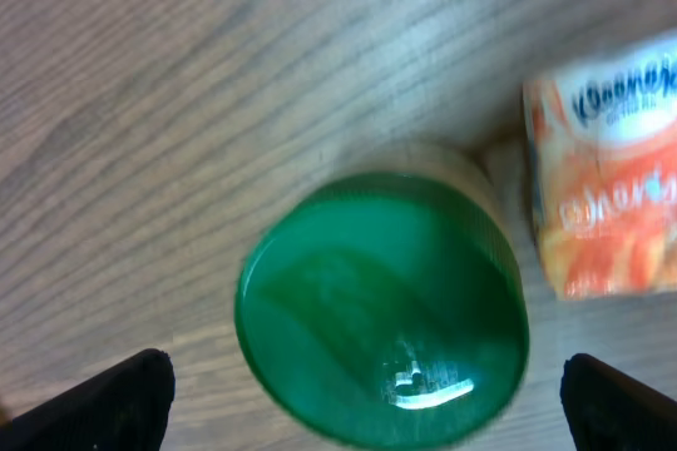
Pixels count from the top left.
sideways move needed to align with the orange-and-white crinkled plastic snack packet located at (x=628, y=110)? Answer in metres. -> right 0.073
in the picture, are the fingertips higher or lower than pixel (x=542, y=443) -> higher
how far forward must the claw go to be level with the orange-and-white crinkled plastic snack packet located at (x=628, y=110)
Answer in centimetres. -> 4.5
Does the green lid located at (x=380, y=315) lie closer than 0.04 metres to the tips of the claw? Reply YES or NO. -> YES
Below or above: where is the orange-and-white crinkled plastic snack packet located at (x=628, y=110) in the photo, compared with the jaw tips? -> above
